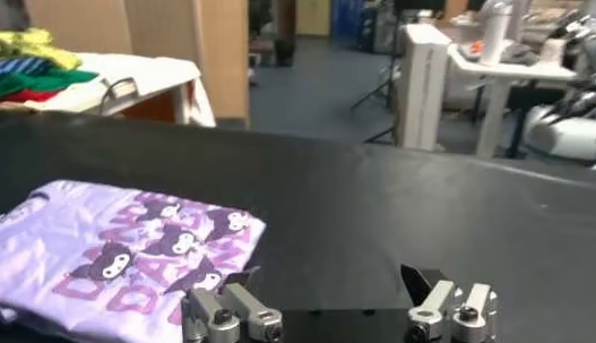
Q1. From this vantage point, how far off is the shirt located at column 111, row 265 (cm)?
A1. 33.8 cm.

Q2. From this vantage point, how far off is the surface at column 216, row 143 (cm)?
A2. 66.2 cm.

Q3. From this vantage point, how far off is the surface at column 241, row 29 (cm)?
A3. 260.6 cm.

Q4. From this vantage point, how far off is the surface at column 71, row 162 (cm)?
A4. 59.4 cm.

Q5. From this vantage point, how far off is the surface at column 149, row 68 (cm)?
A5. 119.5 cm.

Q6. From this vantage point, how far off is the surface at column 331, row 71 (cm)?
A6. 471.0 cm.

